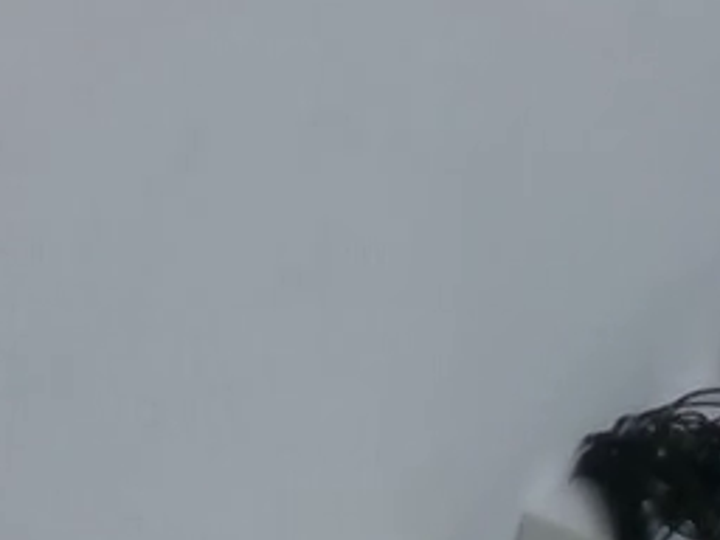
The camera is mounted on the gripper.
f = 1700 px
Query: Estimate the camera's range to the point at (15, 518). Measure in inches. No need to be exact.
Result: approx. 23 in
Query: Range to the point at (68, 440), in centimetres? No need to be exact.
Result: approx. 60 cm
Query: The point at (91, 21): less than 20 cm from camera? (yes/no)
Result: no
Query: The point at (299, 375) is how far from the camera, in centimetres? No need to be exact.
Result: approx. 73 cm
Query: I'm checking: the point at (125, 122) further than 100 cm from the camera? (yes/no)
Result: no
